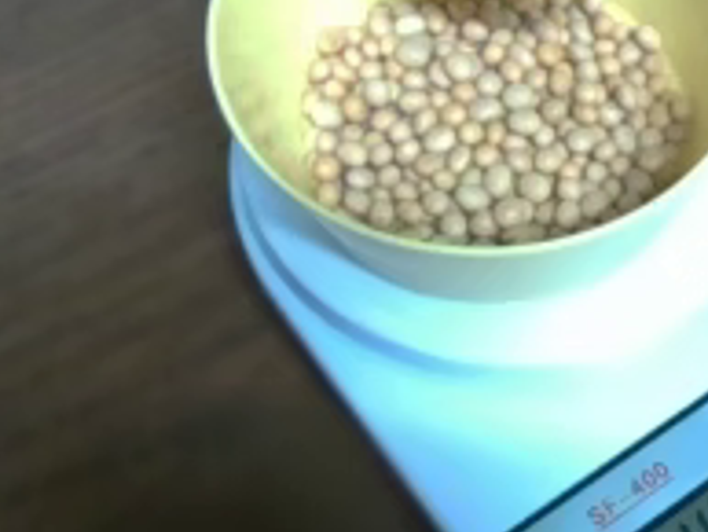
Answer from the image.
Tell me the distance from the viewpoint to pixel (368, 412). 28.8cm.
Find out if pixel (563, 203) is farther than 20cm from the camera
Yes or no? Yes.
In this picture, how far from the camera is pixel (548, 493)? 27.0cm.
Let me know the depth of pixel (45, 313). 34.1cm.
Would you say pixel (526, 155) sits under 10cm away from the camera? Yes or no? No.
